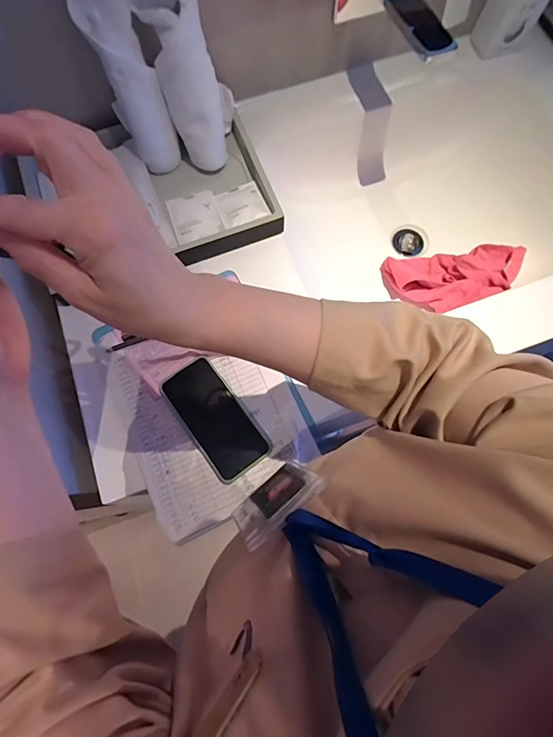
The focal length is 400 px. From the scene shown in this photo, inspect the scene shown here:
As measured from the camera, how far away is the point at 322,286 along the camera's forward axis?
987 mm

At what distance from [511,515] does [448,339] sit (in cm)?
13.0

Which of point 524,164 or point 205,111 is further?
point 524,164

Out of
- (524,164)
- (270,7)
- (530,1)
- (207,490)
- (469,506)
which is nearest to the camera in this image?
(469,506)

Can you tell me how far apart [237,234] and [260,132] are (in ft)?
1.06

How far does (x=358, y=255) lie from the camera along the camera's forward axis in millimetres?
884

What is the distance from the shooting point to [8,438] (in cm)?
23.7

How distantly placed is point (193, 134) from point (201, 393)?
374mm

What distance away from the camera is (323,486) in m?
0.32

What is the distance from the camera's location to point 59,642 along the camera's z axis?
0.24 metres

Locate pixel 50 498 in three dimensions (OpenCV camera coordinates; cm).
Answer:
(-14.8, 8.6, 26.1)

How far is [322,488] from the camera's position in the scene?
314 millimetres

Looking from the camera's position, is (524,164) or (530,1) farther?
(524,164)

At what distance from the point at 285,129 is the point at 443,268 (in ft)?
1.33

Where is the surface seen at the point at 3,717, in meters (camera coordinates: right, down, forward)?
(-0.154, 0.197, 0.224)

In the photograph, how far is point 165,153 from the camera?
603 mm

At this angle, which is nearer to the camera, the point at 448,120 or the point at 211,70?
the point at 211,70

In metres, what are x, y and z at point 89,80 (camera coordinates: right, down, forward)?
(-0.269, -0.415, 0.572)

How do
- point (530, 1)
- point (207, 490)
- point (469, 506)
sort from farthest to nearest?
point (530, 1), point (207, 490), point (469, 506)

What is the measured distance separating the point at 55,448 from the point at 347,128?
0.70 meters

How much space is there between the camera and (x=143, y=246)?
215mm

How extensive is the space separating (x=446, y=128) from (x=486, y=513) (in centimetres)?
92.7

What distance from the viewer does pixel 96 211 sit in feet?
0.65
